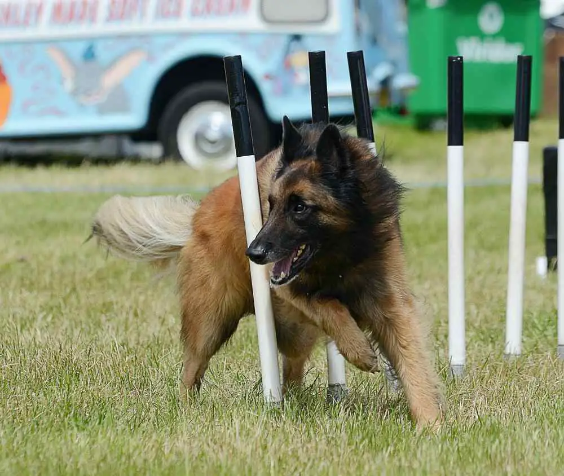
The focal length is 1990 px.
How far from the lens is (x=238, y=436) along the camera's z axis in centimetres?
724

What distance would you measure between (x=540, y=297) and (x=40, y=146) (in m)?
18.2

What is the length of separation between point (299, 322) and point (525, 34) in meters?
26.8

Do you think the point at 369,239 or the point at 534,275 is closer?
the point at 369,239

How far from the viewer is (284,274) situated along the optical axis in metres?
7.74

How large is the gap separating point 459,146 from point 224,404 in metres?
1.91

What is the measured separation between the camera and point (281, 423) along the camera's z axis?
7.70 m

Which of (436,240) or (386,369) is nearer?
(386,369)

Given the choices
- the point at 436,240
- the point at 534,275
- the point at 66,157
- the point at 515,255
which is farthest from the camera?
the point at 66,157

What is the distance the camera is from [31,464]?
6.59 metres

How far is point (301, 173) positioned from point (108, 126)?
60.6 feet

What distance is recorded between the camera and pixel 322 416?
26.1 feet

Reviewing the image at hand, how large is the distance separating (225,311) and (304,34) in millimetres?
16389

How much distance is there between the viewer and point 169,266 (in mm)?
9977

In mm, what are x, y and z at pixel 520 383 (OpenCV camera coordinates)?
(1104, 676, 9242)

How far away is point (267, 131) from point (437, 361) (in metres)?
15.7

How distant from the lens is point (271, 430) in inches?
296

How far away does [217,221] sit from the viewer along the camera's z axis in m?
8.87

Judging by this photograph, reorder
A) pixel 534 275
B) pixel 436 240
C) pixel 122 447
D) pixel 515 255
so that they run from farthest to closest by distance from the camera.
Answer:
pixel 436 240 → pixel 534 275 → pixel 515 255 → pixel 122 447

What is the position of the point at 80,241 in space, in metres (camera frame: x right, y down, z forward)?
(-1.80, 0.03, 17.84)

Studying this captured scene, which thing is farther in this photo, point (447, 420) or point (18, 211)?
point (18, 211)

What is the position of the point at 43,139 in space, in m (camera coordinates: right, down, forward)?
(-3.43, -1.42, 28.70)

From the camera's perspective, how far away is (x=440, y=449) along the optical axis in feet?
23.1
